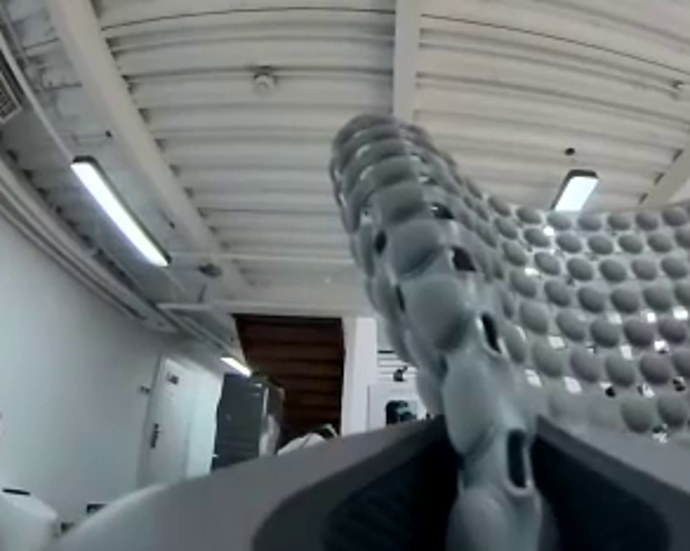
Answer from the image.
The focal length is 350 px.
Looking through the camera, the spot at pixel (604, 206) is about two hundred sixteen centimetres away.
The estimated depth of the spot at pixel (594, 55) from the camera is one hundred twenty-four centimetres.
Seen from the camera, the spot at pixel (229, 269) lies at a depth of three hundred fifty-six centimetres.
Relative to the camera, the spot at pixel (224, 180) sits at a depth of two hundred fifty-eight centimetres.
